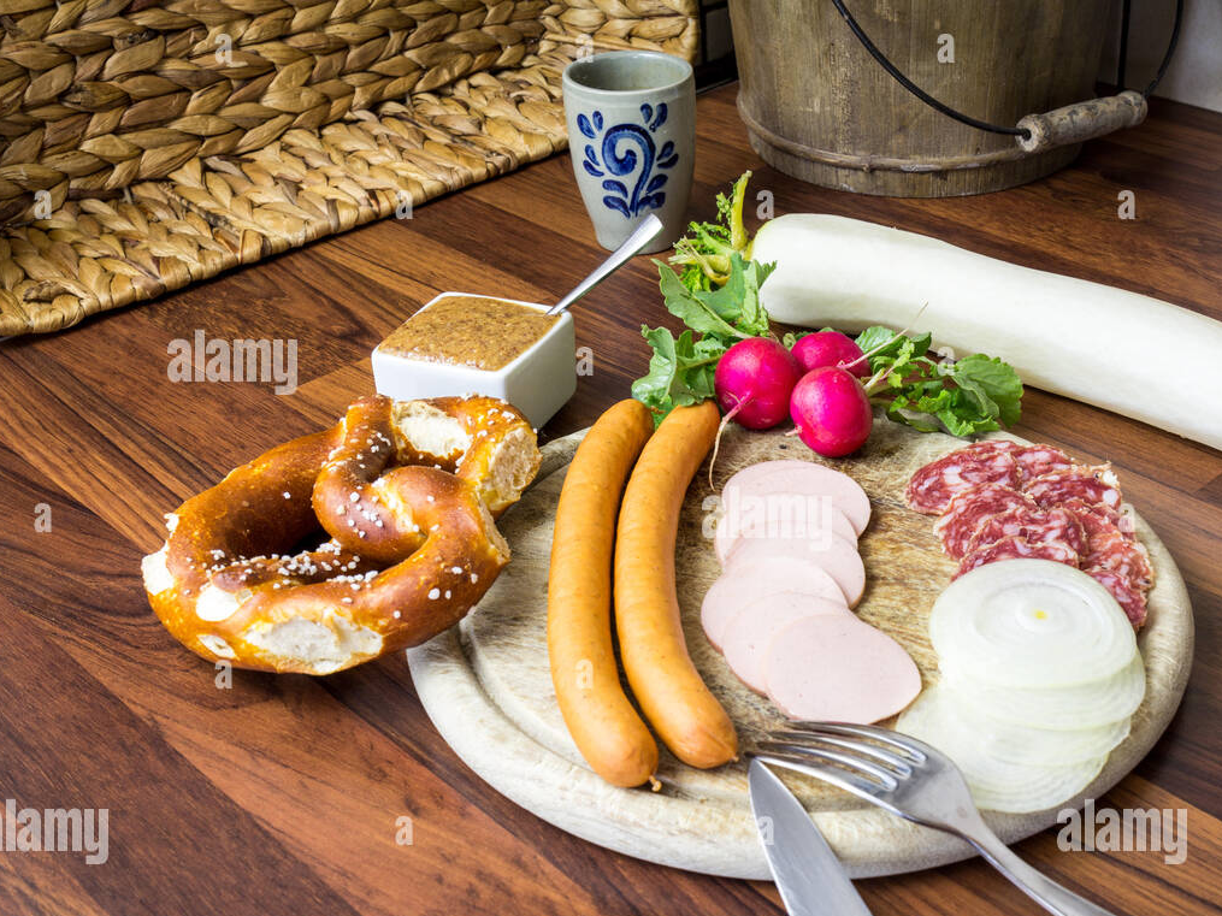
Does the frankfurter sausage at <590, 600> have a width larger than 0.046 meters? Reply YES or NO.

NO

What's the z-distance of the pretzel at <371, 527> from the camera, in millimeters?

693 millimeters

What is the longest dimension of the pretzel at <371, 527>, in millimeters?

149 millimeters

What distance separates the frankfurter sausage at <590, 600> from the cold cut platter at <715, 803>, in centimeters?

9.3 centimeters

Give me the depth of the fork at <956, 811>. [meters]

0.618 meters

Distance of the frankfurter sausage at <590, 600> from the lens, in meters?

0.681 meters

